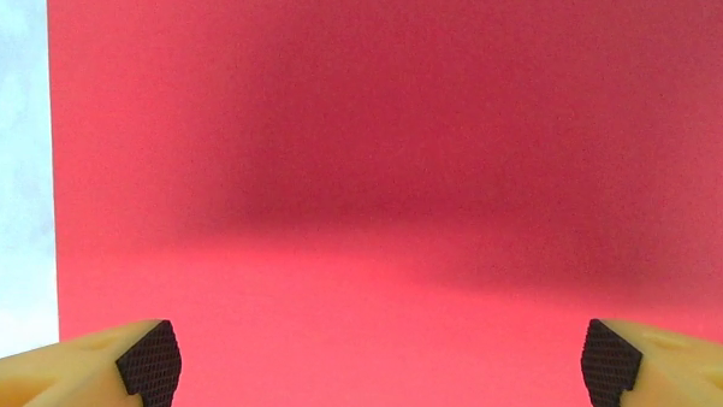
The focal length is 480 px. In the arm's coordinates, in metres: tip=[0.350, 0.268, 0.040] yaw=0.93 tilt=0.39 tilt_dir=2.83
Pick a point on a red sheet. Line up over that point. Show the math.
Red sheet: pixel (403, 111)
Where the gripper would land: (397, 289)
Offset right in the picture ≈ 0.002 m
Offset up in the picture ≈ 0.046 m
Picture right, in the arm's axes = (cos(yaw), sin(yaw)) = (cos(0.93), sin(0.93)) = (0.598, 0.802)
Picture up, in the arm's axes = (-sin(yaw), cos(yaw)) = (-0.802, 0.598)
Move = offset right × picture right + offset up × picture up = 0.002 × (0.598, 0.802) + 0.046 × (-0.802, 0.598) = (-0.036, 0.029) m
Target = tip + move = (0.350, 0.268) + (-0.036, 0.029) = (0.314, 0.297) m
Distance to move = √((-0.036)² + 0.029²) = 0.046 m
Lined up to begin with (within 0.02 m)? 0.046 ≥ 0.02, so no
